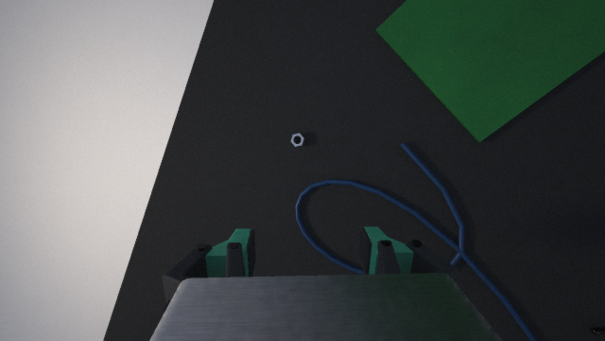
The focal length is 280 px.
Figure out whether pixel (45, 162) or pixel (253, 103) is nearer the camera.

pixel (253, 103)

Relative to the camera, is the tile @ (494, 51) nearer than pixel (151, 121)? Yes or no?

yes

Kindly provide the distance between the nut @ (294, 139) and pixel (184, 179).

~11.2 cm

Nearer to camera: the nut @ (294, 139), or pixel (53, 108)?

the nut @ (294, 139)

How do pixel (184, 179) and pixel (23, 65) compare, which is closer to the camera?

pixel (184, 179)

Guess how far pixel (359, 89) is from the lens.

~20.5 cm

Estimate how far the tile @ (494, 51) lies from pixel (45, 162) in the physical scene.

~157.0 cm

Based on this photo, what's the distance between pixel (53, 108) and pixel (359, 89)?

~143.7 cm

